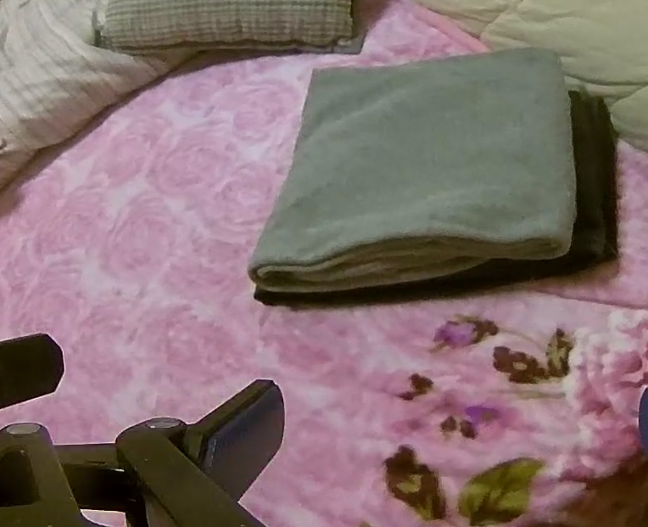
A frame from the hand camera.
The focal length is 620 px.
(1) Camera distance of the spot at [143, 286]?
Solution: approximately 26.4 inches
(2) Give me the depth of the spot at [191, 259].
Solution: approximately 26.4 inches
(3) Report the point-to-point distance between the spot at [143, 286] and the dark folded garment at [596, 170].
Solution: approximately 18.7 inches
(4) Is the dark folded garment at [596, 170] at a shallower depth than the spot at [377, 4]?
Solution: yes
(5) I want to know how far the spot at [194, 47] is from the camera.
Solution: approximately 34.2 inches
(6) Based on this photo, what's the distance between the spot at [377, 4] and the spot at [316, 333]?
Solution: approximately 21.0 inches
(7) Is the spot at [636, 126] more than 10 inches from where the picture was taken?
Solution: yes
